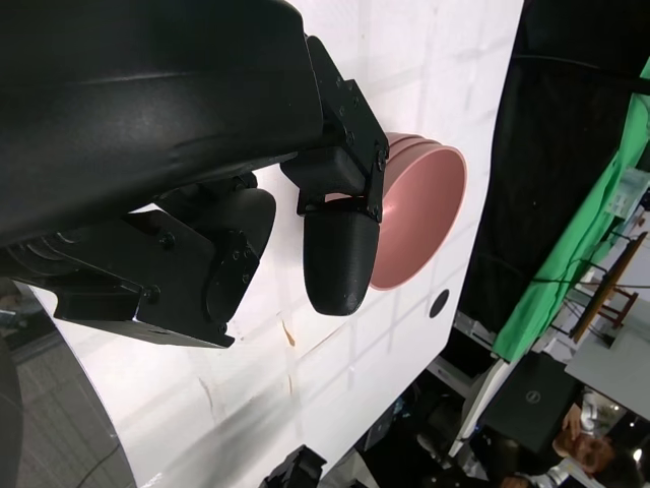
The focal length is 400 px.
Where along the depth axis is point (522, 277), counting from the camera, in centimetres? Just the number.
100.3
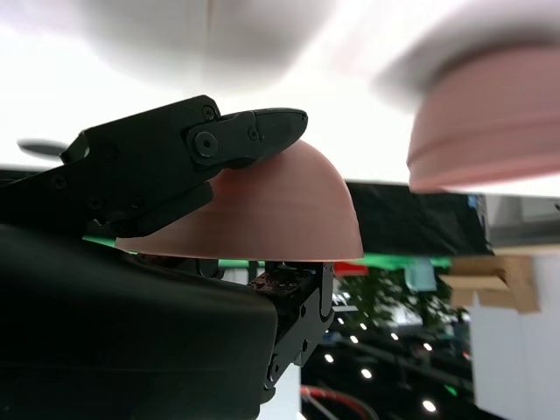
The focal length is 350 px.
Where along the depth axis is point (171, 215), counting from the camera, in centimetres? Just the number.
9.1
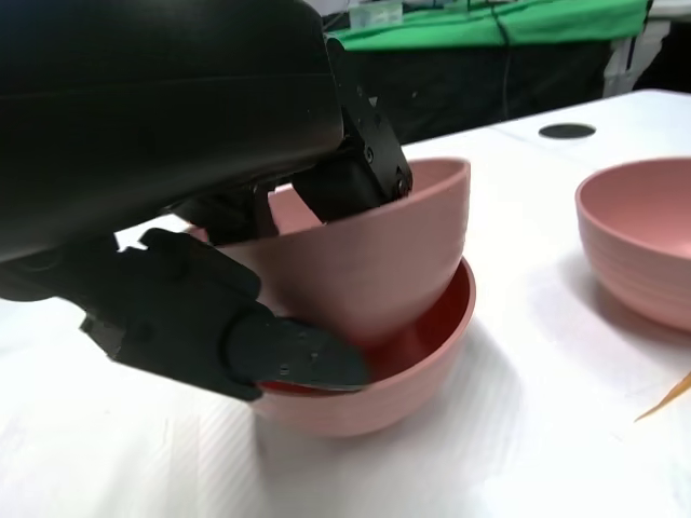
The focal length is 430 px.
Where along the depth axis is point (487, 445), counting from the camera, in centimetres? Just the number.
17.6
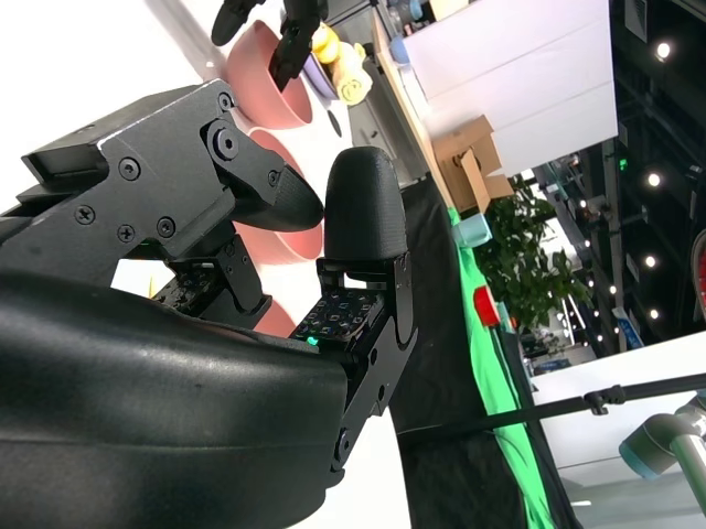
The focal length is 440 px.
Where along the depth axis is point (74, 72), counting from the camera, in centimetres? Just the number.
27.6
